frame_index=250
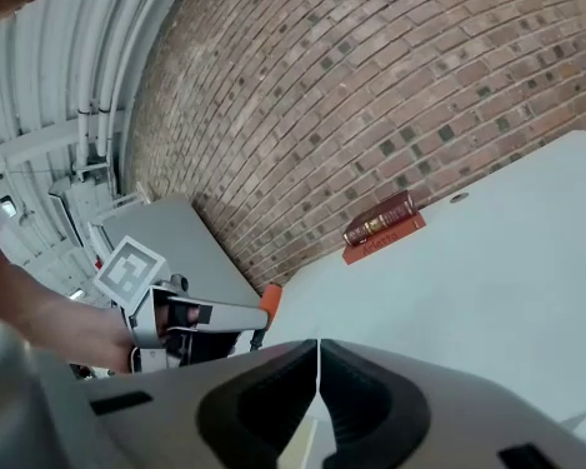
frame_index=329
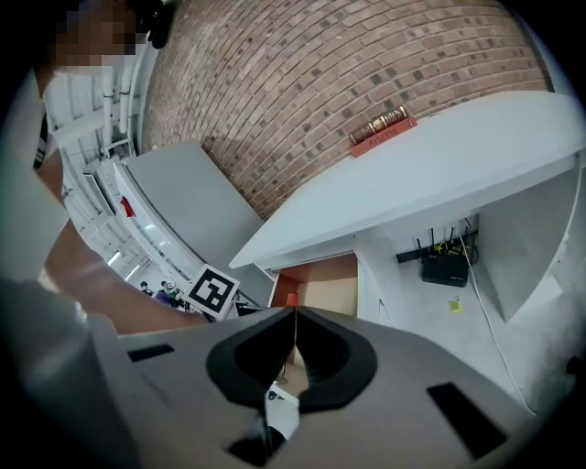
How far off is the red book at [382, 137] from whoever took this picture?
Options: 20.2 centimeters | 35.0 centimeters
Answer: 35.0 centimeters
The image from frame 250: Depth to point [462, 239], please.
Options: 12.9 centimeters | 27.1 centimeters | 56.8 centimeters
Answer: 27.1 centimeters
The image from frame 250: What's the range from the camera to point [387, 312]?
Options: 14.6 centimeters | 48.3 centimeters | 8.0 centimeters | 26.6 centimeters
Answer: 26.6 centimeters
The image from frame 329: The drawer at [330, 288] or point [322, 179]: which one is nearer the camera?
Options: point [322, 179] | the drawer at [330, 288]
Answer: the drawer at [330, 288]
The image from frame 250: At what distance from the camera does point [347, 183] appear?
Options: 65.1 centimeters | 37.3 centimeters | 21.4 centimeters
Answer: 65.1 centimeters
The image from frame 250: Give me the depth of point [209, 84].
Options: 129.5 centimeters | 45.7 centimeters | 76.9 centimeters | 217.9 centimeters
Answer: 76.9 centimeters
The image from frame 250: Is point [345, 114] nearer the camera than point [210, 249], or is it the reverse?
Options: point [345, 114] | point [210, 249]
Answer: point [345, 114]
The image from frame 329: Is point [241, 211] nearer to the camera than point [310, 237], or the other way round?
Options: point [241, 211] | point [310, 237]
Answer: point [310, 237]
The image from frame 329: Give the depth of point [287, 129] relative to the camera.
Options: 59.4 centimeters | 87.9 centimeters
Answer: 59.4 centimeters
